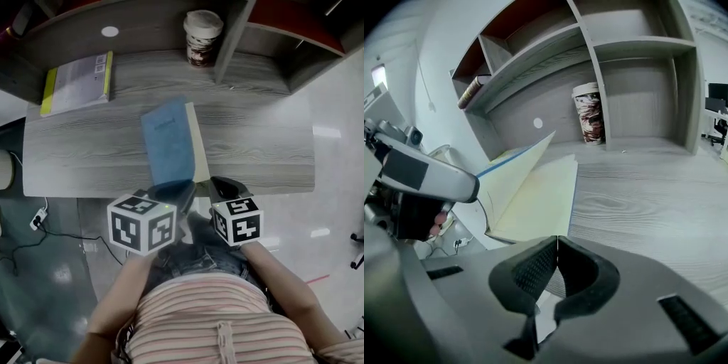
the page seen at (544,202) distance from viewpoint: 18.9 centimeters
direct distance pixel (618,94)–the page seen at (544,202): 40.0 centimeters
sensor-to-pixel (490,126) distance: 57.4 centimeters
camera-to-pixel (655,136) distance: 24.4 centimeters
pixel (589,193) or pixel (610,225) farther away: pixel (589,193)
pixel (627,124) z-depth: 28.3 centimeters
